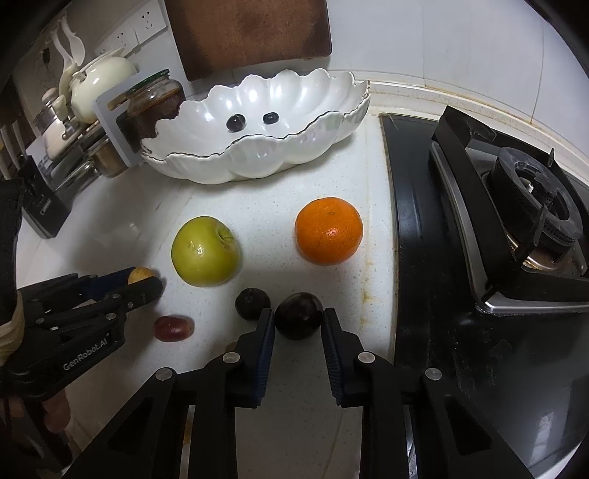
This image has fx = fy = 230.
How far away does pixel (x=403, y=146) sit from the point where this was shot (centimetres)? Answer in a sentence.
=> Seen from the camera, pixel (x=403, y=146) lies at a depth of 22.2 cm.
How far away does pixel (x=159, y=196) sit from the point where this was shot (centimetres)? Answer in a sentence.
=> Seen from the camera, pixel (x=159, y=196) lies at a depth of 24.6 cm.
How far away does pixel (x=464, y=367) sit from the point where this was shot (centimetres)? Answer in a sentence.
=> Seen from the camera, pixel (x=464, y=367) lies at a depth of 9.5 cm.
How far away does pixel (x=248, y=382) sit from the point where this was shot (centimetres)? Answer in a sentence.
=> Seen from the camera, pixel (x=248, y=382) lies at a depth of 6.8 cm.
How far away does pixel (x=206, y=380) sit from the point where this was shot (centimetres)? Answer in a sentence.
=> Seen from the camera, pixel (x=206, y=380) lies at a depth of 6.3 cm.
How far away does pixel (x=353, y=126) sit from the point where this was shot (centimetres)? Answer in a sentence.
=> Seen from the camera, pixel (x=353, y=126) lies at a depth of 19.2 cm.
